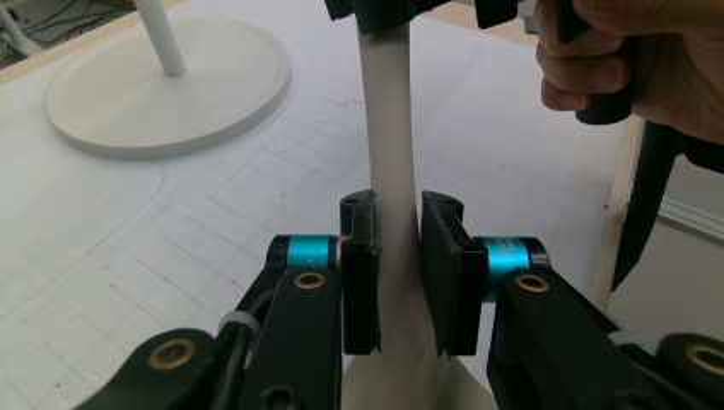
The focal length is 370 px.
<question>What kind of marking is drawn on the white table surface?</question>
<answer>A grid of thin lines</answer>
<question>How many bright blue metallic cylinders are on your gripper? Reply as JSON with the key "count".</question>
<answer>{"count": 2}</answer>
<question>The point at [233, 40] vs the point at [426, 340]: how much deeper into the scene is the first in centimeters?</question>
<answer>26.4 centimetres</answer>
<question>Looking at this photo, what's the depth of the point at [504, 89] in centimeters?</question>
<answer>34.5 centimetres</answer>
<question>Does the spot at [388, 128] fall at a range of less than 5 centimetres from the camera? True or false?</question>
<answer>false</answer>
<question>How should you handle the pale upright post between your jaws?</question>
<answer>Close both jaws evenly and gently around the post, keeping it upright so it doesn't tip or slip.</answer>
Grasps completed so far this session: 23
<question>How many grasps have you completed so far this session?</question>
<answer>23 grasps</answer>
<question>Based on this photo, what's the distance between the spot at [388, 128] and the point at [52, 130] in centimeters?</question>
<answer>33.8 centimetres</answer>
